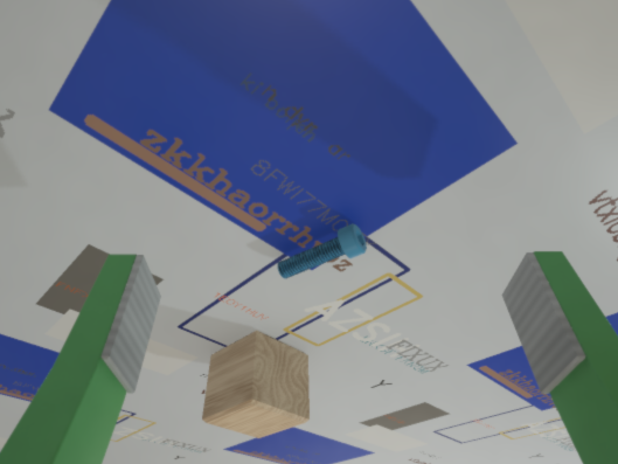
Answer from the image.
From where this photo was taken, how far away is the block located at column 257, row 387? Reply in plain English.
Roughly 151 mm.
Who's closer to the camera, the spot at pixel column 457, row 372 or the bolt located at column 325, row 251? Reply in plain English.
The closer one is the bolt located at column 325, row 251.
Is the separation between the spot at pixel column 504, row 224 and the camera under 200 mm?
yes
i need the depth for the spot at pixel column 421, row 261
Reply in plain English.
About 138 mm.
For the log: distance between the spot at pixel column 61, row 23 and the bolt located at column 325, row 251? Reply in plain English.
Around 82 mm, point to point.
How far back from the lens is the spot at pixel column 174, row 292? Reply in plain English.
147 mm from the camera.
